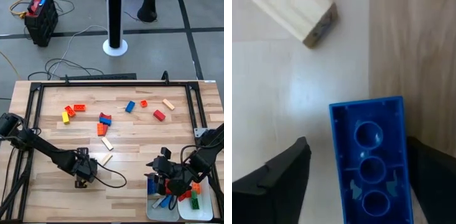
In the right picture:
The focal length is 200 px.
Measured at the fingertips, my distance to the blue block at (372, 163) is 2.5 centimetres.
